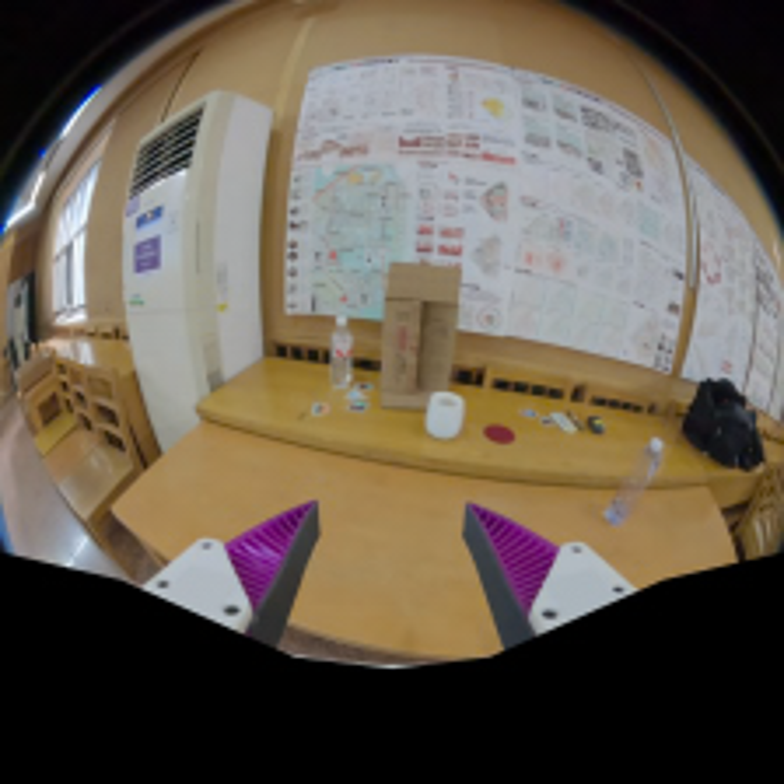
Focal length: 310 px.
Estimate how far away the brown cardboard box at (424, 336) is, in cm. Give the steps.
Physical size ≈ 21.5 cm
Edges: (382, 333), (452, 339)
Size in pixels = √((452 − 382)² + (339 − 333)²) = 70 px
Distance from the camera = focal length × physical size ÷ size in pixels = 310 × 21.5 ÷ 70 = 95.2 cm
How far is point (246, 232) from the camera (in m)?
0.901
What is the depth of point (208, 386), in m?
0.895
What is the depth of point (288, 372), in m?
1.077
